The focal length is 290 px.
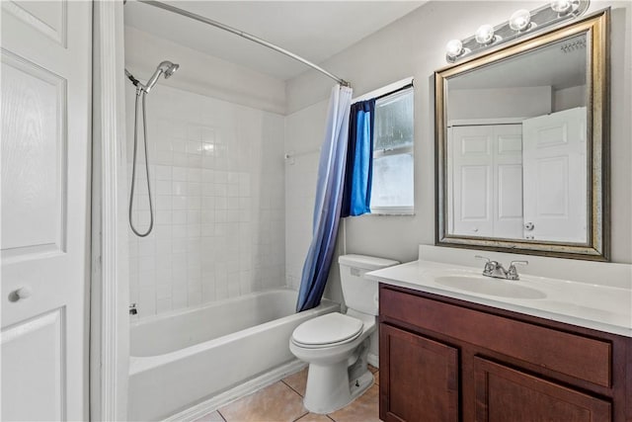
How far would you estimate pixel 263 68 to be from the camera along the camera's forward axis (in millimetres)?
2613

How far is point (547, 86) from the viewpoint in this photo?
1.39 meters

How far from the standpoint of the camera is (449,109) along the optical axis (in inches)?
67.0

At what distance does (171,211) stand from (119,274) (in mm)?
1075

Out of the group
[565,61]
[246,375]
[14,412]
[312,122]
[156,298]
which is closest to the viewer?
[14,412]

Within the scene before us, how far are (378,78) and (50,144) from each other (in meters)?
1.89

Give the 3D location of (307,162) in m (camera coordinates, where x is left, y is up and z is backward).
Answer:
(0.08, 0.44, -2.63)

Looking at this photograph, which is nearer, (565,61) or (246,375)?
(565,61)

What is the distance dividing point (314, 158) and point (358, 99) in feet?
2.08

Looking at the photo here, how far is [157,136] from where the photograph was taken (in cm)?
212

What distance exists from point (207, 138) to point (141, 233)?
89cm

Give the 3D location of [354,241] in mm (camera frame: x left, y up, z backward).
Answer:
(-298, -240, -2258)

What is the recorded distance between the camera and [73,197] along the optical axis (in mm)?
1027

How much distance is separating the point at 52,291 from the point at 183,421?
1.07m

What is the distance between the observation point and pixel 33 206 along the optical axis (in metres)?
0.89

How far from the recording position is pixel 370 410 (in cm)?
163

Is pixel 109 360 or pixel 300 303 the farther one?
pixel 300 303

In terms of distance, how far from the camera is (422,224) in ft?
6.04

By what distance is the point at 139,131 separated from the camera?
204 centimetres

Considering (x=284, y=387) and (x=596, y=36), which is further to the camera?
(x=284, y=387)

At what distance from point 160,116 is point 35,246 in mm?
1505

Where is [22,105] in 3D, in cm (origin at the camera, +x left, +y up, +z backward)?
(88, 32, -86)

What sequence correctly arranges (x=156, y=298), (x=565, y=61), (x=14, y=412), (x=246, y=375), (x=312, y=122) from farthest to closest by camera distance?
1. (x=312, y=122)
2. (x=156, y=298)
3. (x=246, y=375)
4. (x=565, y=61)
5. (x=14, y=412)
